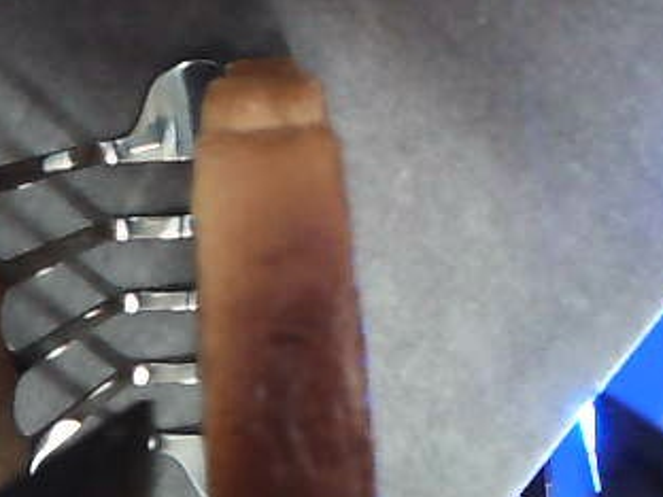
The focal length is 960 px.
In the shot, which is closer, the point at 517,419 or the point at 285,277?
the point at 285,277

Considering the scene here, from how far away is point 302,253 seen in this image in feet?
0.336

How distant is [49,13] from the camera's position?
0.233 metres

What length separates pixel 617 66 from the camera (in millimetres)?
224

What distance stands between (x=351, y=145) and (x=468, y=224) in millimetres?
34

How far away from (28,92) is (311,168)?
151 millimetres

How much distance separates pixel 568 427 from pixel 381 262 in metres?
0.064

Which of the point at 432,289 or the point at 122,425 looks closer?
the point at 122,425

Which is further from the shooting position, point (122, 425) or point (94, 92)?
point (94, 92)

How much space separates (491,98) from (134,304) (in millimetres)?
103

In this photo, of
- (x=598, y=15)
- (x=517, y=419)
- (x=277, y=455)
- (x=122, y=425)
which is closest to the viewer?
(x=277, y=455)

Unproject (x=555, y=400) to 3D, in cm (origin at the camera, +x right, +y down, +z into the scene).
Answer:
(5.7, 3.8, 24.3)

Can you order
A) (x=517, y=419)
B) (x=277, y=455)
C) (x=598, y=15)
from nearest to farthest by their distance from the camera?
(x=277, y=455), (x=598, y=15), (x=517, y=419)

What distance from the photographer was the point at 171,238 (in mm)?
242

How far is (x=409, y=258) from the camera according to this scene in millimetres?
238

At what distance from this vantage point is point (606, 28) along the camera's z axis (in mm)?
222

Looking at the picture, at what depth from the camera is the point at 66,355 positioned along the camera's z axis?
25.1 cm

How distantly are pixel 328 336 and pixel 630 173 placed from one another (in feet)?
0.490

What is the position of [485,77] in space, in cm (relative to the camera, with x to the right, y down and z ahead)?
(3.7, -4.1, 22.7)

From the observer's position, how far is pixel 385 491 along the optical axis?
25.3cm

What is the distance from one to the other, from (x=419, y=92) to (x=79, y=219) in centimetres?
9.0

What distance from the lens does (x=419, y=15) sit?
0.225 m

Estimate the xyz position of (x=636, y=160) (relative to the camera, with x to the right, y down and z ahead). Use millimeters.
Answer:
(73, -21, 228)
